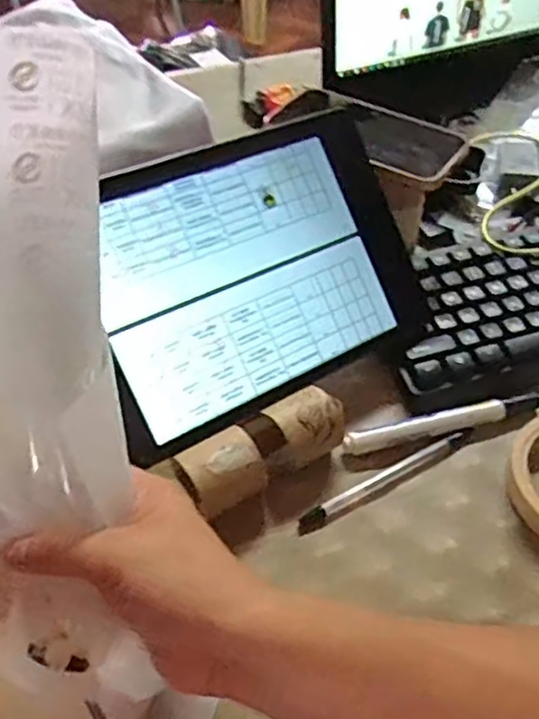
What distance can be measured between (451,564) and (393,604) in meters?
0.044

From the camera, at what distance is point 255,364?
435 millimetres

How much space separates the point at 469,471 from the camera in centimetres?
44.0

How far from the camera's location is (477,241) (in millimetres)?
557

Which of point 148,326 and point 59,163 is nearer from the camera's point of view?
point 59,163

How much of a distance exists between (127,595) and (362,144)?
349mm

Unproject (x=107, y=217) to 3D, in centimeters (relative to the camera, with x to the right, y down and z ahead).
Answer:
(-9.4, -8.3, 40.6)

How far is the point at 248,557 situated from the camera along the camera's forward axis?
400 millimetres

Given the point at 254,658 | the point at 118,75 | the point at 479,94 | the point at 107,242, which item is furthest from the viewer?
the point at 479,94

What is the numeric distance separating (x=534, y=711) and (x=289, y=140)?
362 millimetres

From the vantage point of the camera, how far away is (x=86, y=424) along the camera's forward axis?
32.7cm

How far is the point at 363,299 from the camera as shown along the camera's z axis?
472 mm

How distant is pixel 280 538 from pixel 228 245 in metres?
0.184

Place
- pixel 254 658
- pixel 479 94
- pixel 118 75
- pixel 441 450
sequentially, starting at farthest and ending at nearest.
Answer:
1. pixel 479 94
2. pixel 118 75
3. pixel 441 450
4. pixel 254 658

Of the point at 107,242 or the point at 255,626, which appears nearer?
the point at 255,626

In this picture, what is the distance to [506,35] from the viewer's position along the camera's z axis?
2.450 ft

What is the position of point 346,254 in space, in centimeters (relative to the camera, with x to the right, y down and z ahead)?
(5.3, -7.3, 46.8)

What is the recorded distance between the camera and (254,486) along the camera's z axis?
15.93 inches

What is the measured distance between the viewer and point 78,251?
0.334 m

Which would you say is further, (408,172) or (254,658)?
(408,172)

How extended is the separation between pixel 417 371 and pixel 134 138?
0.269 meters

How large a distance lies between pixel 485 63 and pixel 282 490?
58.4 centimetres

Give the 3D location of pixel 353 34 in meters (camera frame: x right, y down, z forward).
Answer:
(0.085, -0.326, 0.678)
